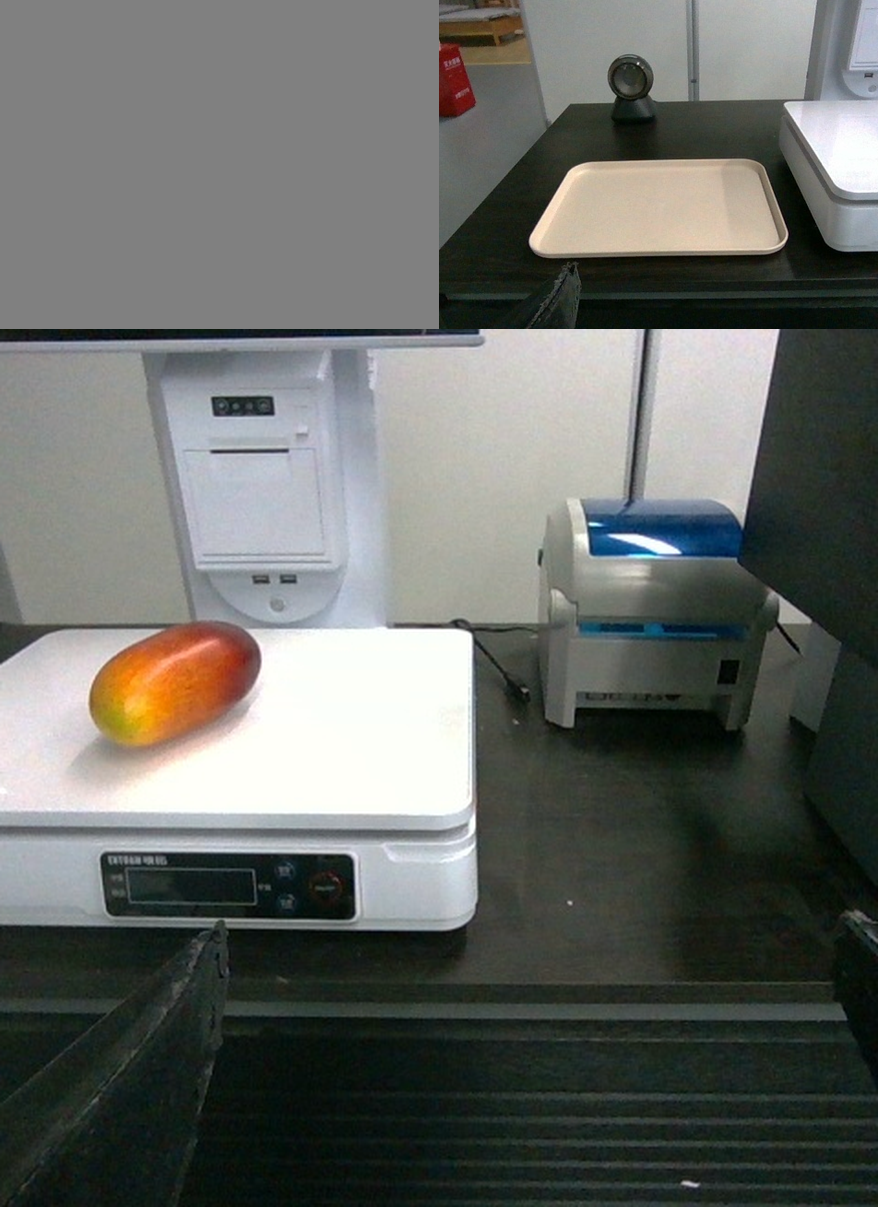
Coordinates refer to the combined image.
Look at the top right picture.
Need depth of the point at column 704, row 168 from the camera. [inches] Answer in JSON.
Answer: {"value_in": 22.9}
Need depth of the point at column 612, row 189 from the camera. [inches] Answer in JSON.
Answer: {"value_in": 21.6}
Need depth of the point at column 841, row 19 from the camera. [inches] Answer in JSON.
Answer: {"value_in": 23.2}
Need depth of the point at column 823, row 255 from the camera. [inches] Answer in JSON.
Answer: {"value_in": 15.2}
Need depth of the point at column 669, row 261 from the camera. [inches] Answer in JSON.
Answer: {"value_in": 16.0}
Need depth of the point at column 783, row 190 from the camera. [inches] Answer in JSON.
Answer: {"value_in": 20.0}
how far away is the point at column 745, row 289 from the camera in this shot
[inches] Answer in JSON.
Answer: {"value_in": 14.5}
